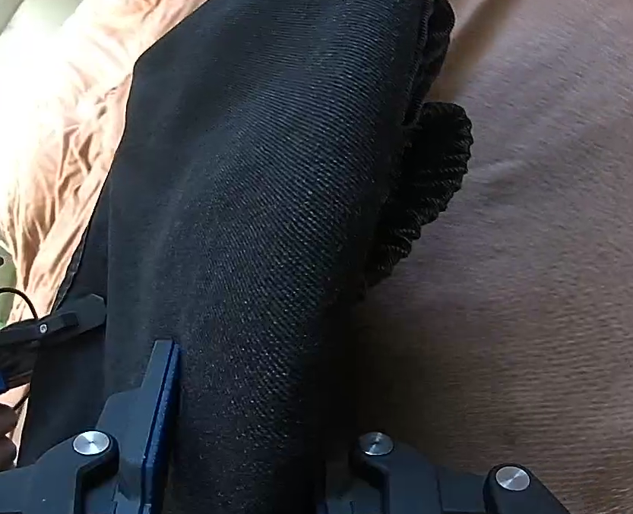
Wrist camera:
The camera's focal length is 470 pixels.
Query: Which is more close to camera, the spot at pixel (39, 17) or the spot at pixel (184, 368)?
Result: spot at pixel (184, 368)
Query: Depth to the pants at (257, 178), please. Give it in cm. Round it.
Result: 10
Query: Find the depth of the spot at pixel (276, 231). Give it in cm. Round it.
Result: 9
